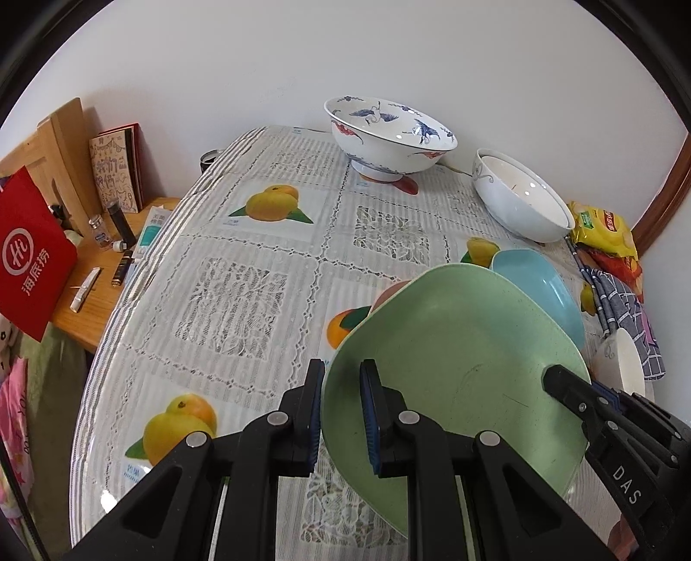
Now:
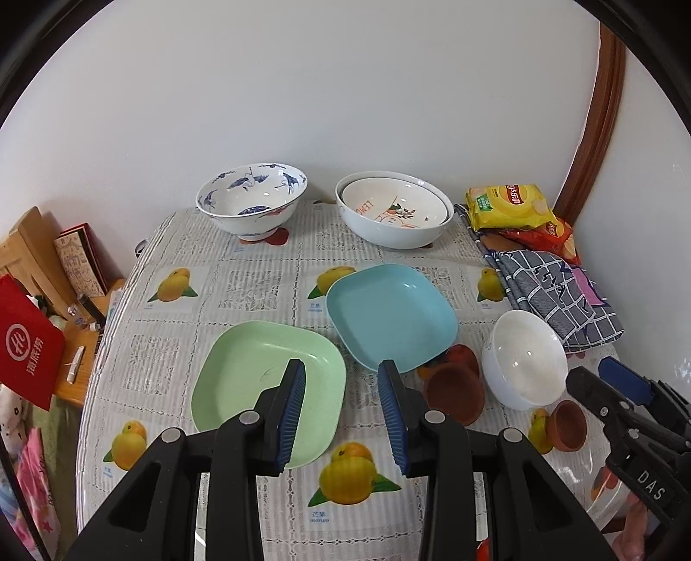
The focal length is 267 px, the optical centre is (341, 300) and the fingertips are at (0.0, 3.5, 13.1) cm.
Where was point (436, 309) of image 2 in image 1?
[567, 310]
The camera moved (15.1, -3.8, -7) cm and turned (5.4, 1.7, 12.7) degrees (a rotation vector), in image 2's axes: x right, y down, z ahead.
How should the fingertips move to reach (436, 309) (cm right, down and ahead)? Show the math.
Same point in image 1: (567, 310)
Lens distortion: too large to triangulate
Estimated depth ≈ 32.3 cm
Right of the camera ≈ 12.1 cm
Down from the camera ≈ 1.2 cm
From the fingertips = (right, down, depth) − fingertips = (12.1, 1.2, 32.3) − (0.0, 3.5, 13.1) = (12.1, -2.3, 19.2) cm
Between the fingers? no
